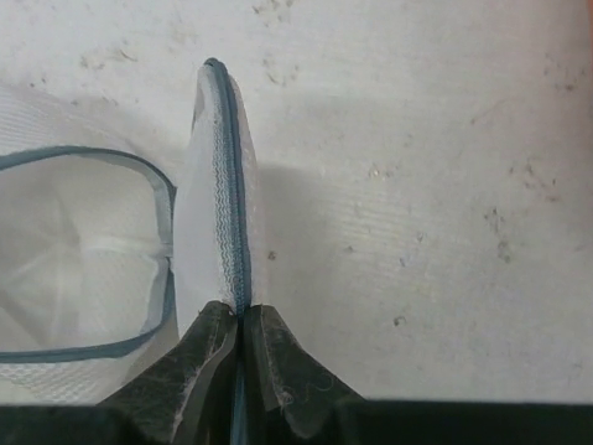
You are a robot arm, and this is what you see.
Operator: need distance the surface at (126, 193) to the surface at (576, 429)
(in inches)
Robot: 12
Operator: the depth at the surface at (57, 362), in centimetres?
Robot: 31
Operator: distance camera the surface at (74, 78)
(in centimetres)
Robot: 35
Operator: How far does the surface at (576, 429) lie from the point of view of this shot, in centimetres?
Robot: 3
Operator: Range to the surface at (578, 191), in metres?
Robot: 0.28
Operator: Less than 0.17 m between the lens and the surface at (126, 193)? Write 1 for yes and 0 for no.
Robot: 0
